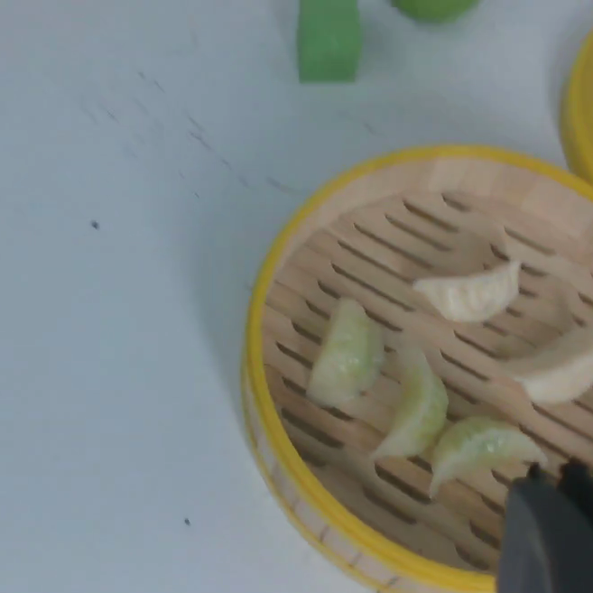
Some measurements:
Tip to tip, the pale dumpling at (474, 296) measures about 0.04 meters.
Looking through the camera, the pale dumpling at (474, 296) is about 0.42 meters away.
